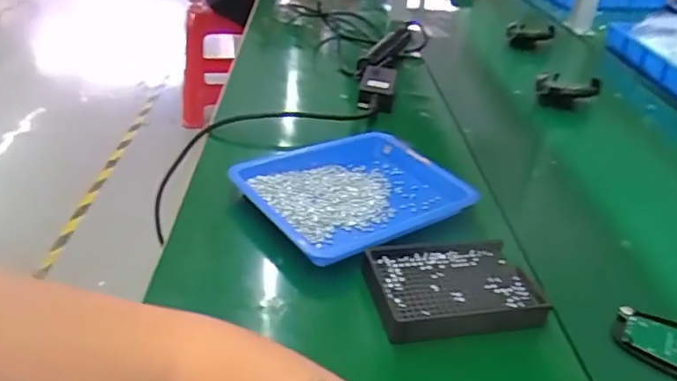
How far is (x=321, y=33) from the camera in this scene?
109.9cm

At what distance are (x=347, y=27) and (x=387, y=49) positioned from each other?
13.5 centimetres

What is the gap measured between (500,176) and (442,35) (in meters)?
0.402

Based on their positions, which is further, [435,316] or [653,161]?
[653,161]

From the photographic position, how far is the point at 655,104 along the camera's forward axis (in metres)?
0.943

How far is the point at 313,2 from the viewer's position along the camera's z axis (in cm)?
121.5

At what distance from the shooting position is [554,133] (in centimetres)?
100.4

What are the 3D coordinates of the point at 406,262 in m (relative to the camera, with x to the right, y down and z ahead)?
(0.060, 0.063, 0.480)

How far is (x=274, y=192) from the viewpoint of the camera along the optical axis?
0.554 m

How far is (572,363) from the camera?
1.470ft

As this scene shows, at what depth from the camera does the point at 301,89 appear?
109.5 cm

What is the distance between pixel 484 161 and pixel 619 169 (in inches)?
10.37

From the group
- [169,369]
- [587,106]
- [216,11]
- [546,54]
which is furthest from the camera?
[216,11]

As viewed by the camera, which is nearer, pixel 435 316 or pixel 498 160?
pixel 435 316

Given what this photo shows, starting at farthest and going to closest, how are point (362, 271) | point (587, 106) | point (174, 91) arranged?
point (174, 91) > point (587, 106) > point (362, 271)

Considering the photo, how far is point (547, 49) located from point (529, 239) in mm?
441

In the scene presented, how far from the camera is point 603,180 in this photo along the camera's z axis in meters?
1.118

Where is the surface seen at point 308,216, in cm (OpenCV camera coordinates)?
(-2.9, 2.5, 52.7)

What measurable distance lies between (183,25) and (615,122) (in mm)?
1974

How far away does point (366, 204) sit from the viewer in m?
0.568

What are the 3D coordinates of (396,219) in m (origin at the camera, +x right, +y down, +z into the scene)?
(0.060, 0.030, 0.559)

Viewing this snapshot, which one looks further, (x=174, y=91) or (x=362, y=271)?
(x=174, y=91)

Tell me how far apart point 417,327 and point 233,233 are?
246 mm
